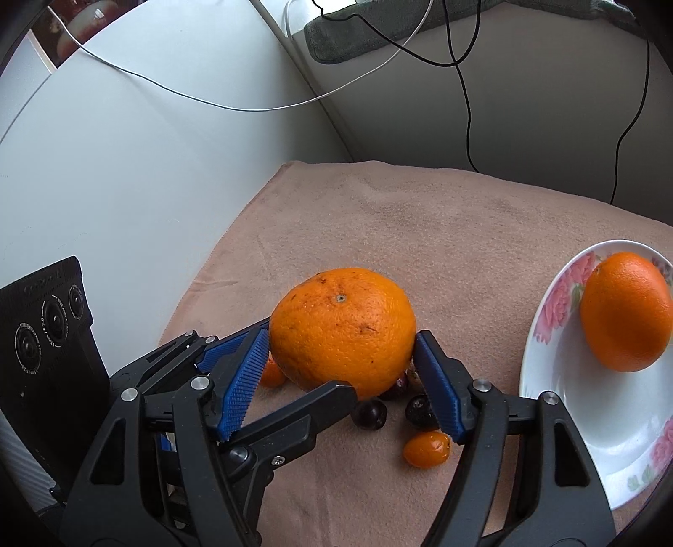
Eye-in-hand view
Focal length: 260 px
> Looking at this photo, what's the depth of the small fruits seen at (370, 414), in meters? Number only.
0.144
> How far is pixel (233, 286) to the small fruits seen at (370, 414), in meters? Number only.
0.227
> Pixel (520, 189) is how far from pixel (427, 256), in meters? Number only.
0.118
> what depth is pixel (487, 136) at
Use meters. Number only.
0.291
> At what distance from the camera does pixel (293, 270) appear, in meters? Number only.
0.268
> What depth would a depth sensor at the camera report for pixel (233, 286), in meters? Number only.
0.301
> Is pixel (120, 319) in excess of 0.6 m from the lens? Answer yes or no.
no
